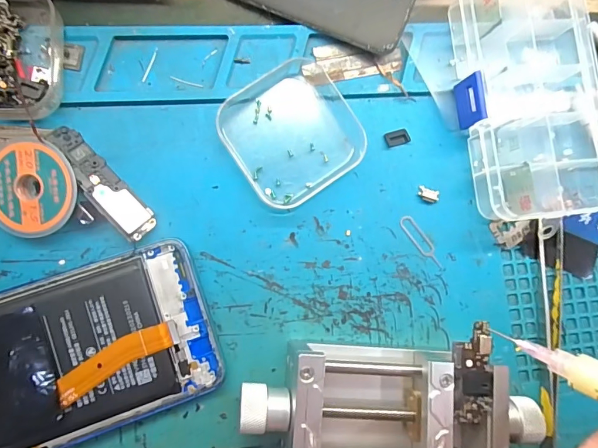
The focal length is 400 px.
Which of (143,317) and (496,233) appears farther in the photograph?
(496,233)

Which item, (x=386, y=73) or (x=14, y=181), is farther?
(x=386, y=73)

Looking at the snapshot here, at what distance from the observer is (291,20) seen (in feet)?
0.698

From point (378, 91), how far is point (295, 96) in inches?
1.82

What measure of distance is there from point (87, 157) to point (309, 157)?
112 millimetres

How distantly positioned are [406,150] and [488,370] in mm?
115

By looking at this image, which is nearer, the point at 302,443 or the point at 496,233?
the point at 302,443

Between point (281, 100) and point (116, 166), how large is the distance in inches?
3.57

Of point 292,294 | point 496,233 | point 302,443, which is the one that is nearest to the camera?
point 302,443

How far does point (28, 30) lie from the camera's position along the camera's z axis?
183mm

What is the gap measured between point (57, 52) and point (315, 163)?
14.0cm

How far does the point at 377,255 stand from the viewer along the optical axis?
21.5 centimetres

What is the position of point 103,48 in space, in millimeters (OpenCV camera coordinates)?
(-100, -90, 193)

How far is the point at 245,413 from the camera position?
0.567ft

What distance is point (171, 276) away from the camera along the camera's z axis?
0.191 metres

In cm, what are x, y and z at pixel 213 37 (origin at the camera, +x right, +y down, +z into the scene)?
(-4.6, -9.9, 20.4)

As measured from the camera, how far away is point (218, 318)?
0.648 ft

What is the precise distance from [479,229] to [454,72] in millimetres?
88

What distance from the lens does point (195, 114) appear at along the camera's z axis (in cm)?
20.3

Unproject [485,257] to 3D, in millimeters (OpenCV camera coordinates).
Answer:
(101, 18, 225)

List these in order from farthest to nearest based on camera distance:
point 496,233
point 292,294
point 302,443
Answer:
point 496,233, point 292,294, point 302,443

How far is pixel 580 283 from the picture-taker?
234 millimetres

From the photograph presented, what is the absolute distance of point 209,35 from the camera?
20.3cm
